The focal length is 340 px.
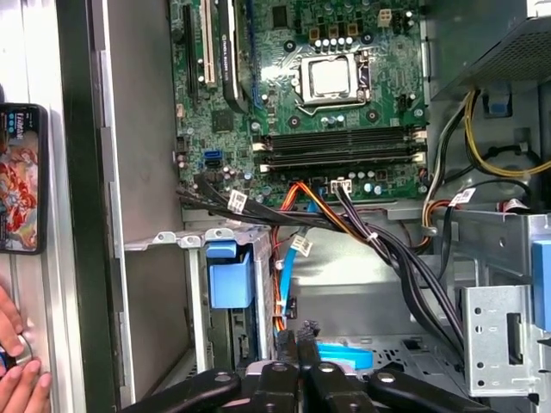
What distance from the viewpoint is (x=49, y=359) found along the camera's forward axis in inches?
15.34

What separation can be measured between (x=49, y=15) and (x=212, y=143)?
24.2 cm

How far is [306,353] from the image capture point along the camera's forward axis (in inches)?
5.37

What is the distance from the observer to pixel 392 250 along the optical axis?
0.894 feet

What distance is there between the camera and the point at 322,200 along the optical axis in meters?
0.29

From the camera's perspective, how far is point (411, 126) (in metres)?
0.31

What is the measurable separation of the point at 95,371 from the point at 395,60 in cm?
34.6

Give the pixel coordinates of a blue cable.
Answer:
(344, 356)

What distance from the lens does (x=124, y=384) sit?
199 mm

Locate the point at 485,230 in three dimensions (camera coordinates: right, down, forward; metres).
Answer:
(0.138, 0.013, 0.223)

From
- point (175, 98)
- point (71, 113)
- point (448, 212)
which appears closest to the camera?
point (71, 113)

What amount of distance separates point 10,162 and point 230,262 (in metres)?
0.33

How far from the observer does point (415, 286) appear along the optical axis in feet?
0.79

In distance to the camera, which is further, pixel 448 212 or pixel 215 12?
pixel 215 12

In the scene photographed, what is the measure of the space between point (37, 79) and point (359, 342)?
0.45 m

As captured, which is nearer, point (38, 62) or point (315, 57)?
point (315, 57)

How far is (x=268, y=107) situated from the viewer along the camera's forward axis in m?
0.34

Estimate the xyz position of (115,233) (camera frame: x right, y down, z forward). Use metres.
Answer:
(-0.093, 0.013, 0.197)
